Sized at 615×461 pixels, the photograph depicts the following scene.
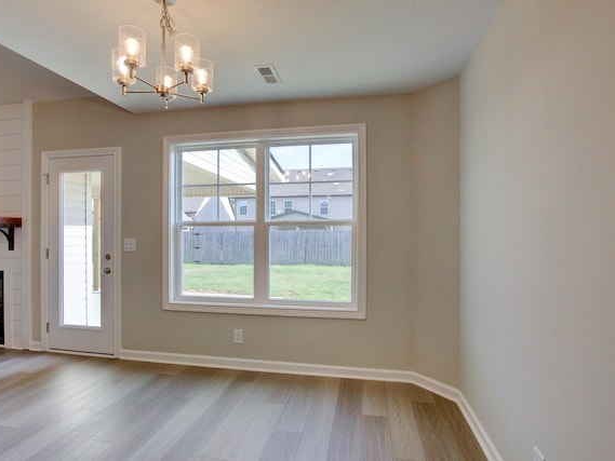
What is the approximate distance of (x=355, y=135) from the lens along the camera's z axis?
288 cm

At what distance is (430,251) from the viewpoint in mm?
2639

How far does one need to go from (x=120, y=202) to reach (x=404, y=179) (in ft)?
9.11

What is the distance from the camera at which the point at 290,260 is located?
303 centimetres

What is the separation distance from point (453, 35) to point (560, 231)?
4.73 ft

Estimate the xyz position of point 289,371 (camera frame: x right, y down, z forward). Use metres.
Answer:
(-0.17, 1.29, 2.91)

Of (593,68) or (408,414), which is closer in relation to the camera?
(593,68)

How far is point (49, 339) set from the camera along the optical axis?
3.34m

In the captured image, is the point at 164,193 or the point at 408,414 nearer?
the point at 408,414

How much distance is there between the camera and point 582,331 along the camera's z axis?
110cm

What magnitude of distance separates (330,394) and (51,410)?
6.71 ft

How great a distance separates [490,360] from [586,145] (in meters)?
1.34

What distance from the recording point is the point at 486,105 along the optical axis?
197 cm

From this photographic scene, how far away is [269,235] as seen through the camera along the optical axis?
303cm

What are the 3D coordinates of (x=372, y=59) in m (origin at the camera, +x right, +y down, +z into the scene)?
(0.45, -1.20, 2.26)

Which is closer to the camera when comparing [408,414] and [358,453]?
[358,453]

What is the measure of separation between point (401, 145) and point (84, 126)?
3.19 m

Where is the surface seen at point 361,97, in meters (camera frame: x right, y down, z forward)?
(0.47, -1.18, 2.84)

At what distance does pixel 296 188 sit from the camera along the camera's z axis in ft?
9.87

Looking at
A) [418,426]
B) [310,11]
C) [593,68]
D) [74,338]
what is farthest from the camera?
[74,338]

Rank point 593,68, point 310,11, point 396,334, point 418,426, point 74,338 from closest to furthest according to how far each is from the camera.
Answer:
point 593,68, point 310,11, point 418,426, point 396,334, point 74,338

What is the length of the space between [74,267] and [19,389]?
1.21 meters

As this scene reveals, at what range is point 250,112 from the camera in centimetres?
301
